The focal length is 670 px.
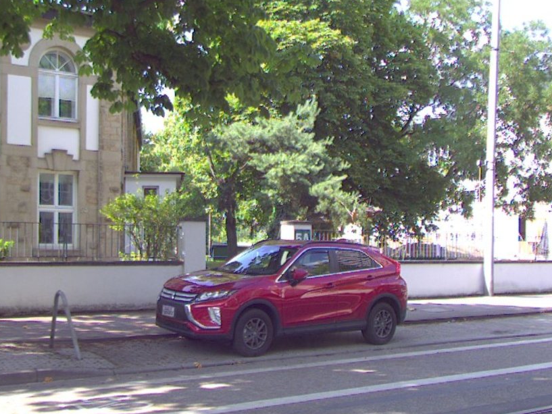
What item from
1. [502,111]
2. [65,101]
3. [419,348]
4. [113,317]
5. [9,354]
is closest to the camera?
[9,354]

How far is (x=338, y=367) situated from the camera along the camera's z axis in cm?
866

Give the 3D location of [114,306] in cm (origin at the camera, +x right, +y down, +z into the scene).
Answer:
(-331, 196, 1326)

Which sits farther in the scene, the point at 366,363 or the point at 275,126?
the point at 275,126

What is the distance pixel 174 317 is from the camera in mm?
9588

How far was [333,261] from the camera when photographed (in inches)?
426

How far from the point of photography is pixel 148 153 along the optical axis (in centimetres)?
6270

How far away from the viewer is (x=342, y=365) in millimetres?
8722

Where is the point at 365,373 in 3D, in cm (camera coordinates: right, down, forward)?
(106, 193, 822)

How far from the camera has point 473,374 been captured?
8190mm

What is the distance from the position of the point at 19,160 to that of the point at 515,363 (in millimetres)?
14173

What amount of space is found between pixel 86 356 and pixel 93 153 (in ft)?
39.9

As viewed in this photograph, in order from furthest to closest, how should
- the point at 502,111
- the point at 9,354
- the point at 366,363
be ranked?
the point at 502,111 > the point at 366,363 > the point at 9,354

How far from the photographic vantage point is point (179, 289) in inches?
384

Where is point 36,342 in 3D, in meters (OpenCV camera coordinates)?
(-3.46, 1.88, 9.15)

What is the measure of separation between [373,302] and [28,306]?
6.46m

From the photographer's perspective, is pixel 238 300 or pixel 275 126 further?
pixel 275 126

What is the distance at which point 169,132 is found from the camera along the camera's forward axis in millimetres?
42013

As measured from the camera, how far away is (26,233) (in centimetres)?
1826

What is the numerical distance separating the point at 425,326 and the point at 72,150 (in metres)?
11.4

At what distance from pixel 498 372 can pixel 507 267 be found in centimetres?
1421

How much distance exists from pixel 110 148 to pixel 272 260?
983cm

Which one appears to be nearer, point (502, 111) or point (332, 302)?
point (332, 302)
